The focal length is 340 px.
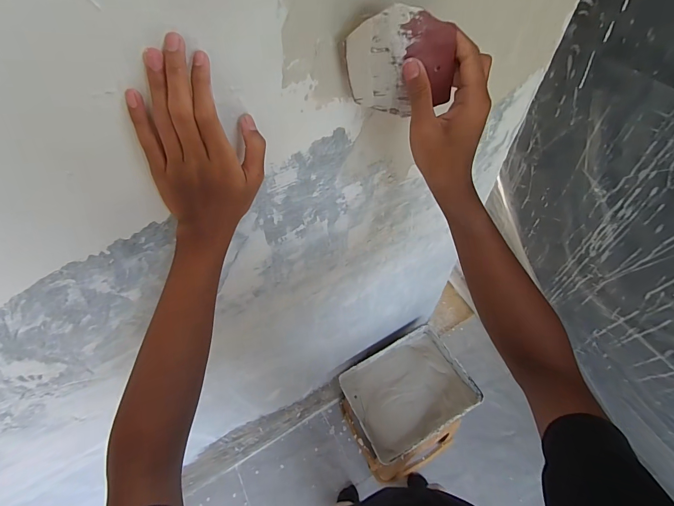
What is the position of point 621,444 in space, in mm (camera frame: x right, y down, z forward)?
(255, 171, 300)

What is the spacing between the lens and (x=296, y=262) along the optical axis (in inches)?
21.03

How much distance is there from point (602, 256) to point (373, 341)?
2.090 ft

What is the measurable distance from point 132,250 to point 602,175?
780mm

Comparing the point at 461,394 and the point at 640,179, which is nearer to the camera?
the point at 640,179

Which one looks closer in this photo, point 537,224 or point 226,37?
point 226,37

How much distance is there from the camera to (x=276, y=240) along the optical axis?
47.3 centimetres

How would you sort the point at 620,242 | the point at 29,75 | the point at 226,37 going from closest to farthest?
the point at 29,75 → the point at 226,37 → the point at 620,242

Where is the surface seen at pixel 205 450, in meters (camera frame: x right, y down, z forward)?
(-0.388, 0.582, 0.988)

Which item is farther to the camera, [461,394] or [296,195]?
[461,394]

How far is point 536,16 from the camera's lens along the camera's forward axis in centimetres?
41.2

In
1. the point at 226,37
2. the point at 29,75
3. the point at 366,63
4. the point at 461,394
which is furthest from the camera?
the point at 461,394

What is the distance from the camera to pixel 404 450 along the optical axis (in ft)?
3.066

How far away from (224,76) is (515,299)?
1.193 ft

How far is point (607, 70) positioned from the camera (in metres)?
0.529

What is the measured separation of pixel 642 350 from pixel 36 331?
1.132m

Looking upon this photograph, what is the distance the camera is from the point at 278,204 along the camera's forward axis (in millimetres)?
424

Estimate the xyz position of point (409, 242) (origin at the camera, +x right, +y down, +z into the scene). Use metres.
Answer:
(0.148, -0.021, 0.681)

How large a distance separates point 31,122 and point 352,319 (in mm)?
696

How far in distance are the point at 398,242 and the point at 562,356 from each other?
34.5cm

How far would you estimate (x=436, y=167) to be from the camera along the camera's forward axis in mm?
319

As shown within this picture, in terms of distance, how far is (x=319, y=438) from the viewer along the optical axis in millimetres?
1370

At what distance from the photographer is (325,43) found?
307 mm
